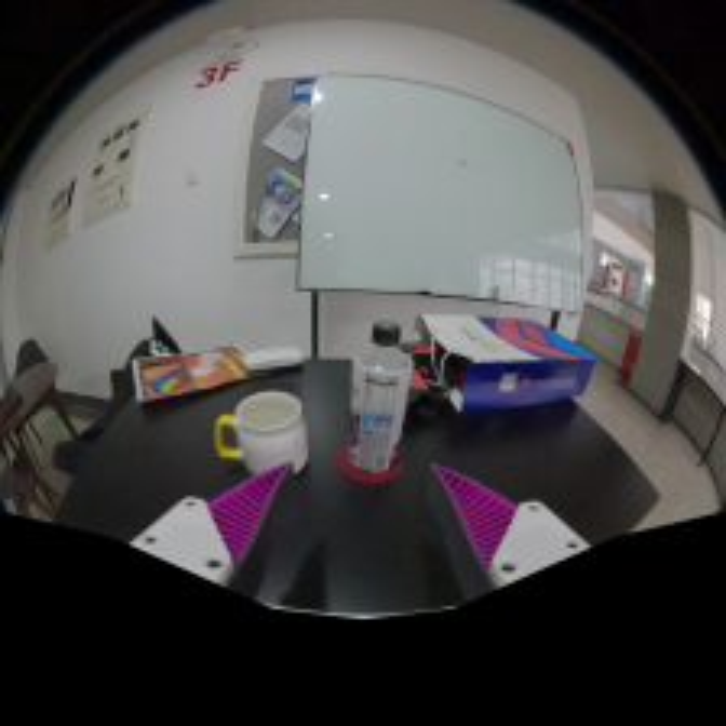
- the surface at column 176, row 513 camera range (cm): 7.7
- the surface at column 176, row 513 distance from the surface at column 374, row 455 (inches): 10.8
